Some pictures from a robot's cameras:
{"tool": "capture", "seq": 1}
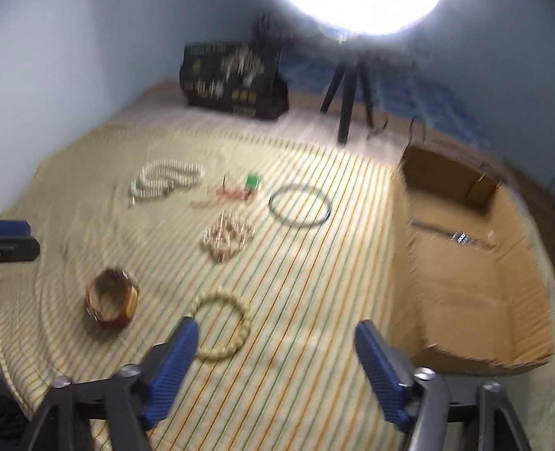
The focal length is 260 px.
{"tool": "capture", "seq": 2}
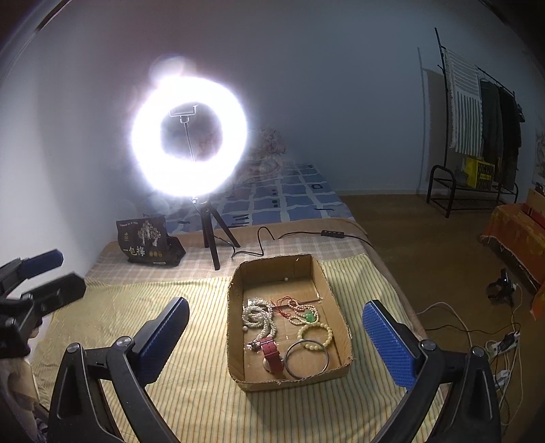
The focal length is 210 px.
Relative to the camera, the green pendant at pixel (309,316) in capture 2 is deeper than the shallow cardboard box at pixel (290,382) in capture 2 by 14.3 centimeters.
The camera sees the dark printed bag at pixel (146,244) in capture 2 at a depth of 54.6 centimeters.
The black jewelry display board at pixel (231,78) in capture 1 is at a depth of 42.2 centimeters.
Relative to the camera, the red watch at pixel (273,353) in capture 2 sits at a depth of 25.8 centimeters.
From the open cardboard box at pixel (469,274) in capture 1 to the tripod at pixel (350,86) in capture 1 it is 32.9 centimeters.
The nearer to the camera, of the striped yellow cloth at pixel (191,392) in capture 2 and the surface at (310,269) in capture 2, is the striped yellow cloth at pixel (191,392) in capture 2.
